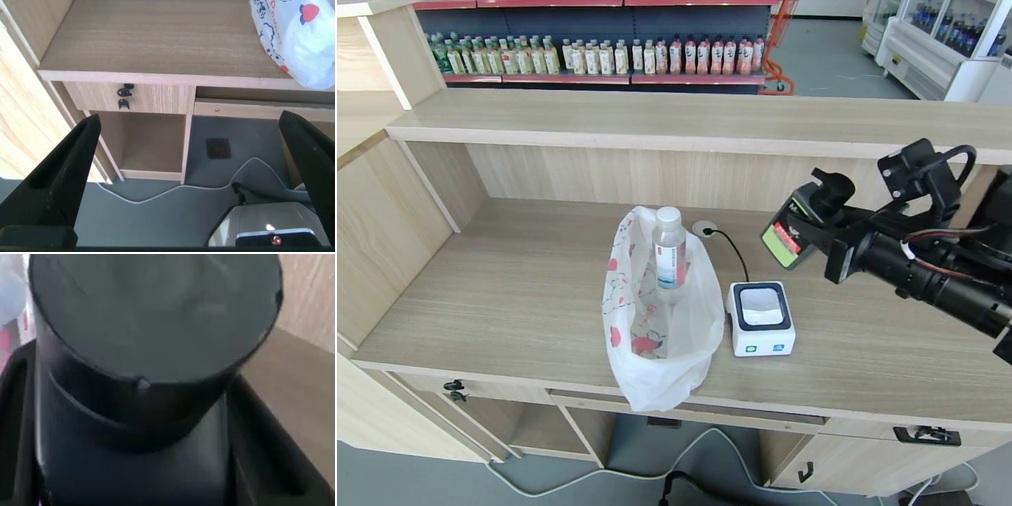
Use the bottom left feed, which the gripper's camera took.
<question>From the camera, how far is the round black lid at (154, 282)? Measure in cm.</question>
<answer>Roughly 6.1 centimeters.</answer>
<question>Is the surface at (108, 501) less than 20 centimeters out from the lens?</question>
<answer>Yes.</answer>
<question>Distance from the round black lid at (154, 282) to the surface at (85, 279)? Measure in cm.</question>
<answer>Roughly 0.9 centimeters.</answer>
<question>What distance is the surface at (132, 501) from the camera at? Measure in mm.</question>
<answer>Roughly 84 millimeters.</answer>
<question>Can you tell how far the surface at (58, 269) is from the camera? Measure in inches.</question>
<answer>Roughly 2.4 inches.</answer>
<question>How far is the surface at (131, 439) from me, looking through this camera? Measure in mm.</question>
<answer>Roughly 76 millimeters.</answer>
